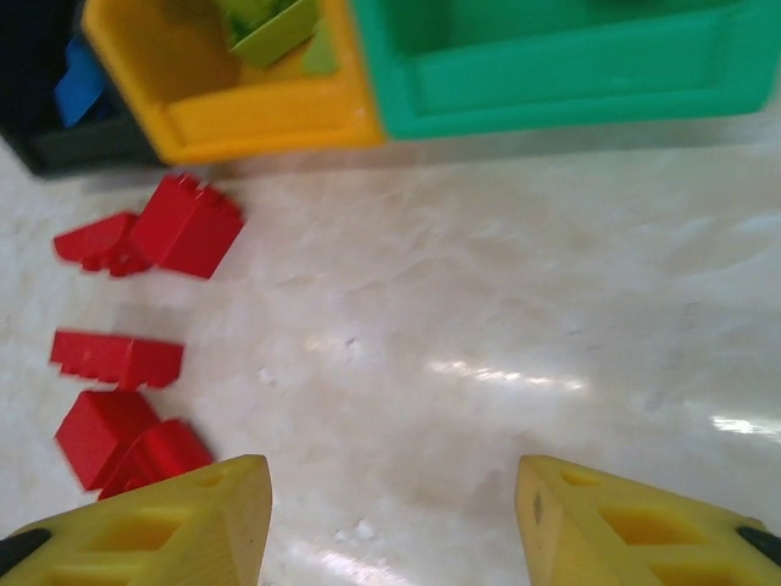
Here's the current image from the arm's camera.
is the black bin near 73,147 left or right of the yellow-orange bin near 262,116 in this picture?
left
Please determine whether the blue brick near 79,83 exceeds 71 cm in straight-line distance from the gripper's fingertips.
no
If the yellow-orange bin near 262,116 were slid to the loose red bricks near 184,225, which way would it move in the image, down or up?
down
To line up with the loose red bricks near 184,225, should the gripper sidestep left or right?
left
